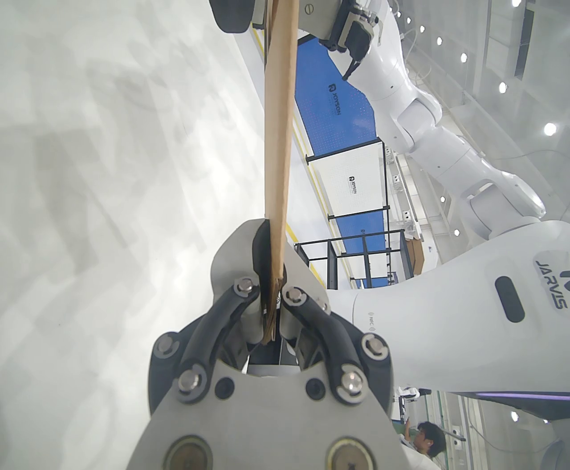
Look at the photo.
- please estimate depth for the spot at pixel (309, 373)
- The spot at pixel (309, 373) sits about 6.3cm away.
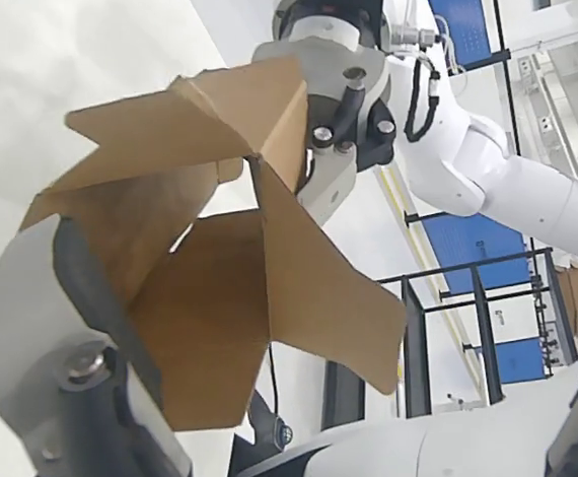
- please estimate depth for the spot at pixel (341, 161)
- The spot at pixel (341, 161) sits about 21.5cm away.
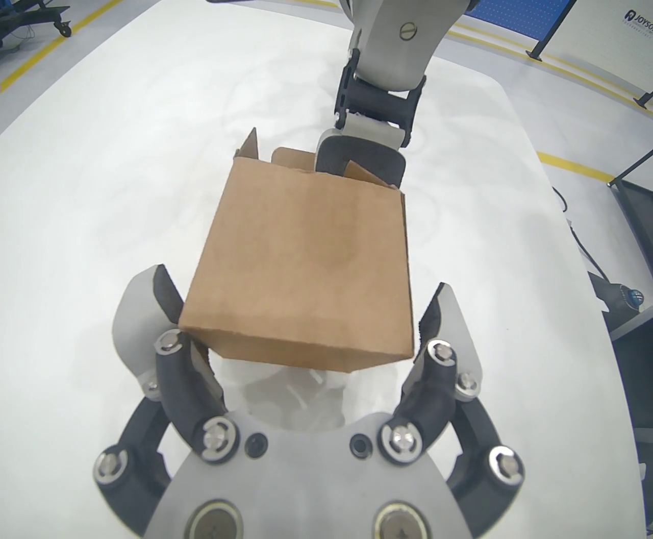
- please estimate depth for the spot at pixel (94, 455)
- The spot at pixel (94, 455) sits about 11.6cm away.
